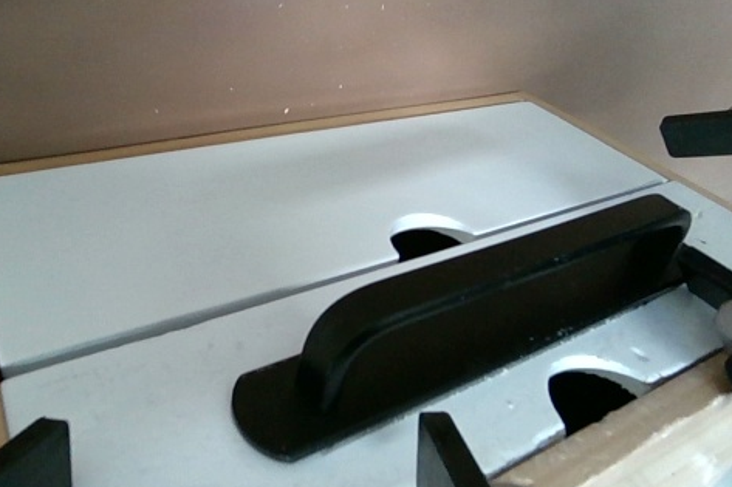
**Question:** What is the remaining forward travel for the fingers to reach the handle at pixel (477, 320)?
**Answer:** Around 3.5 centimeters

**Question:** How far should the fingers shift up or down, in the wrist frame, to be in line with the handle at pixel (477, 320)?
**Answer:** Up: 1.8 centimeters

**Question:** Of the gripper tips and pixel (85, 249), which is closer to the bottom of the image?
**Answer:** The gripper tips

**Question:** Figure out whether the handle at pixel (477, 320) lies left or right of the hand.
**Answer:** Right

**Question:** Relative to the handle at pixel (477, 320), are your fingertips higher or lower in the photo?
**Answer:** Lower

